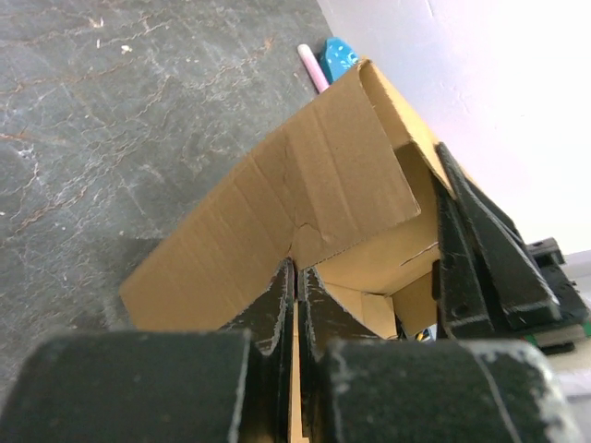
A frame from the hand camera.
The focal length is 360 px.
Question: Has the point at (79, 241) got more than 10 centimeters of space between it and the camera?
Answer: Yep

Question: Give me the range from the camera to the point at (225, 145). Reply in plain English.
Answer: The z-distance from the camera to the point at (225, 145) is 34.2 centimeters.

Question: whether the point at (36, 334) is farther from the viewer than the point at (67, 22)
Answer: Nope

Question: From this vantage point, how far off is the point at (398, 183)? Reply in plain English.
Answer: The distance between the lens and the point at (398, 183) is 13.0 centimeters.

